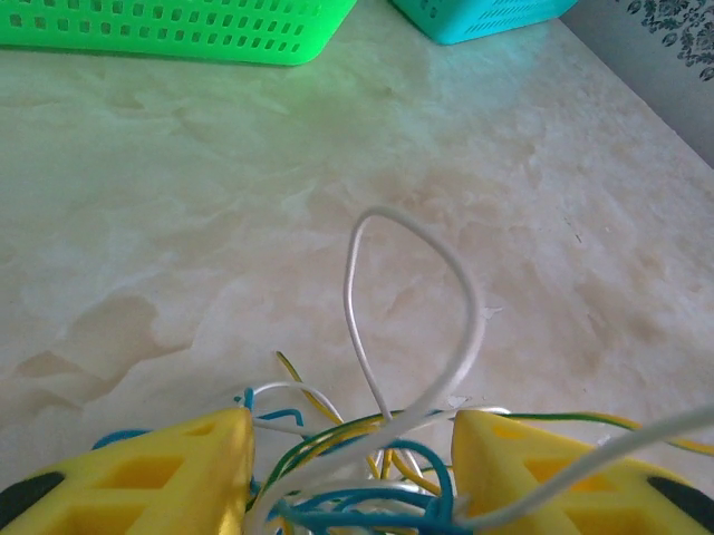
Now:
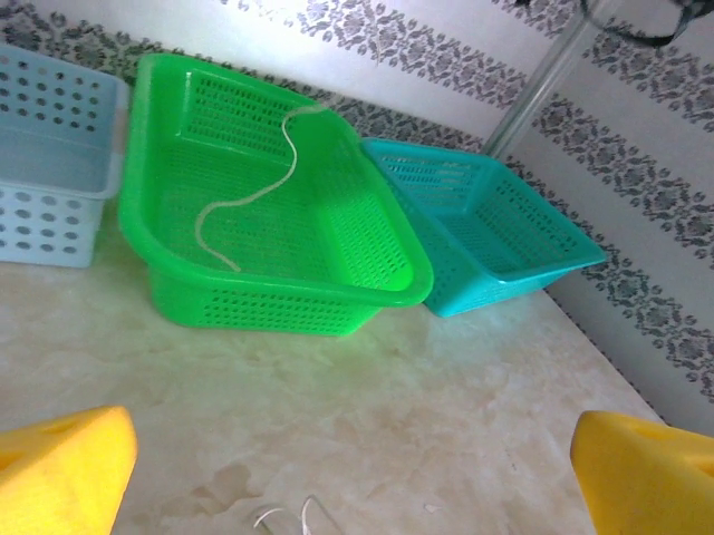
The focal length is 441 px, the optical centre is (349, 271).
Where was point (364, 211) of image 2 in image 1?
out of view
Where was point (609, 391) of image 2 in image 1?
[655, 138]
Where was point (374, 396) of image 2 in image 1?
[367, 156]
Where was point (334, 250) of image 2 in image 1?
out of view
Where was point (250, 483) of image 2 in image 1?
[159, 327]
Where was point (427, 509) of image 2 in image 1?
[483, 315]
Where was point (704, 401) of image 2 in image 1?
out of view
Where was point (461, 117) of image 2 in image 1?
out of view
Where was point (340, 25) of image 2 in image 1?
out of view
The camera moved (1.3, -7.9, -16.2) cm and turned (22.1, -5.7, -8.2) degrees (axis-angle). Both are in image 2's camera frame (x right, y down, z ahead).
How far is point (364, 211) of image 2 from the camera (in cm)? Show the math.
Same point in image 1: out of view, so can't triangulate
Depth by eye: about 50.0 cm
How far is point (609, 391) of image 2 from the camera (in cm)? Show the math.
Same point in image 1: (655, 138)
Lens distortion: small
Without the rotation = (655, 138) rotated by (-22.1, 5.7, 8.2) degrees = (722, 359)
Shift in x = 722 - 609 = 113 px
Pixels from centre = 722 - 349 = 373 px
Depth = (focal length * move right - pixels from centre * move ahead) / shift = (441 * 1.3 - 373 * (-16.2)) / 113 = (573.3 - (-6042.6)) / 113 = 6615.9 / 113 = 58.5 cm
